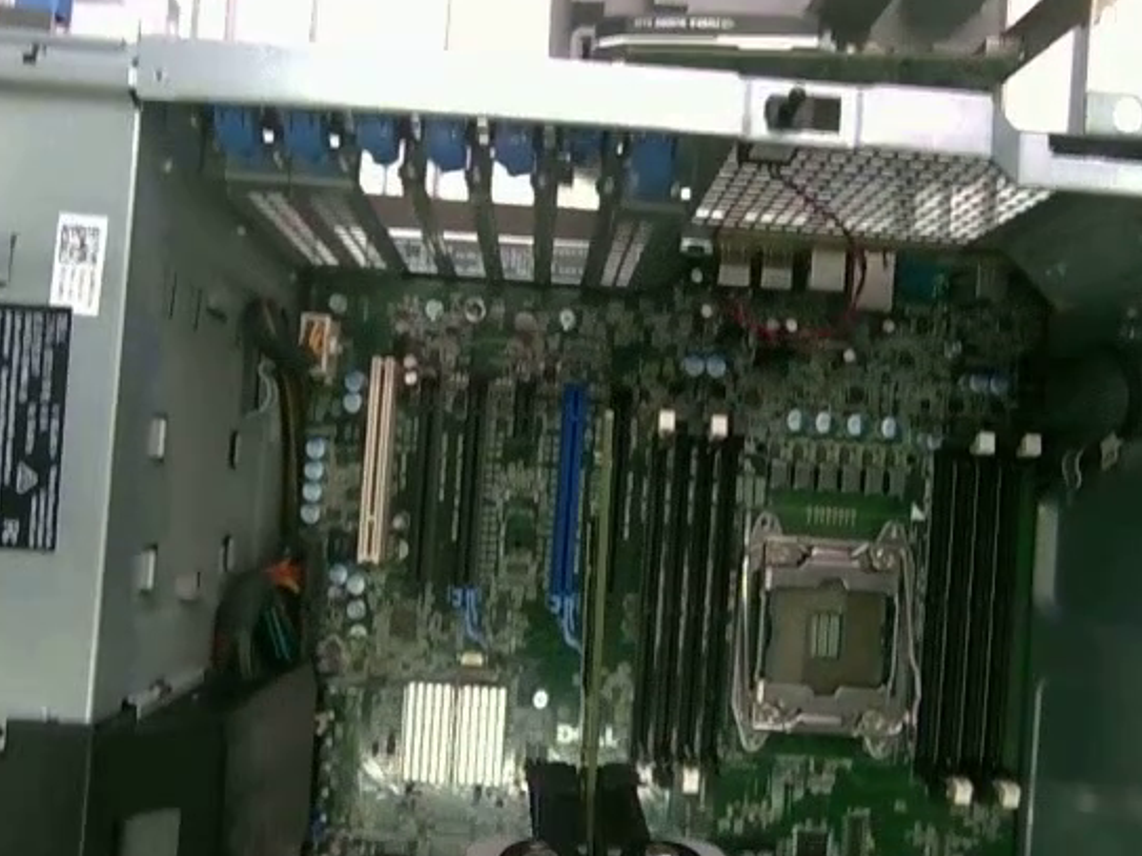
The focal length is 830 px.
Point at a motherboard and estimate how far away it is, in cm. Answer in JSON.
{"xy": [617, 528], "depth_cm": 35.9}
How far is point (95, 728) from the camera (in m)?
0.213
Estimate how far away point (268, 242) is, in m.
0.314
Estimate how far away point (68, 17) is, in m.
0.224
